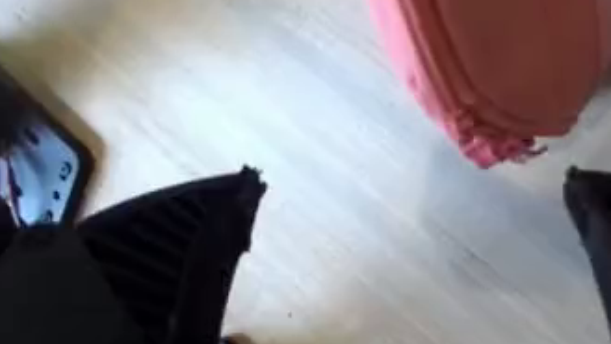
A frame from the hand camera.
I'm checking: point (543, 237) further than 20 inches from the camera?
Answer: no
In this picture, how far from the camera is point (452, 270)? Answer in inches. Leave out the unit.
Answer: 12.1
Give the depth of point (117, 47) relative to the camera. Answer in inches. Leave out the unit.
Answer: 16.1
point (500, 198) further from lens than point (578, 43)
Answer: yes
How far from point (452, 270) is point (320, 106)? Answer in inches. Leave out the unit.
Answer: 4.0
Determine the distance from point (500, 198) to point (578, 43). Answer in inches. Leave out the unit.
Answer: 3.5
Give me the depth of point (478, 248). Answer in inches. Leave out the unit.
Answer: 11.7
Under 30 inches from the camera, point (320, 106)?
Answer: yes
